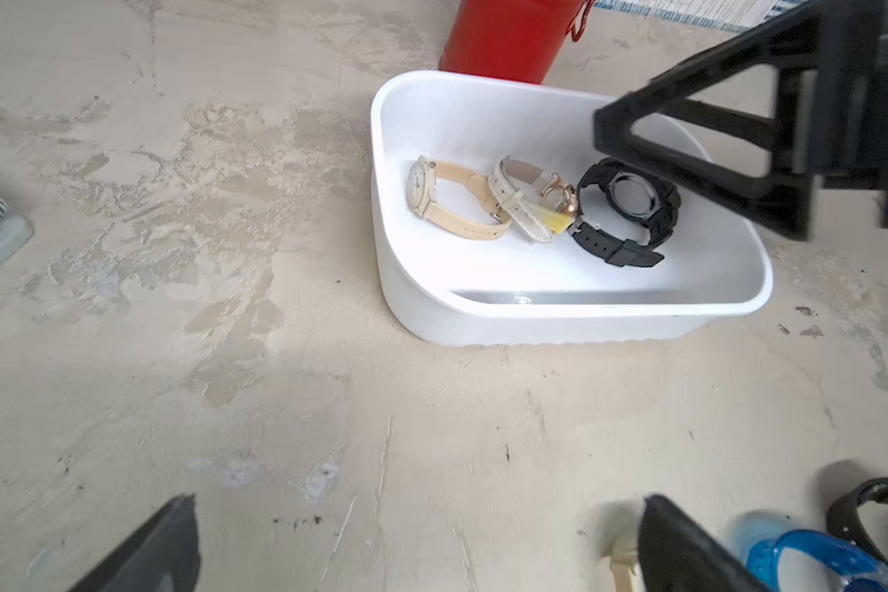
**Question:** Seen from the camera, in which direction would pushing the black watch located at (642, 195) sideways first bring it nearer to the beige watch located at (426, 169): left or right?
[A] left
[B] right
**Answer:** [A]

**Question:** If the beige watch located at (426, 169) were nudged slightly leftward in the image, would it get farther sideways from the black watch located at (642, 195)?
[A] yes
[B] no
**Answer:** [A]

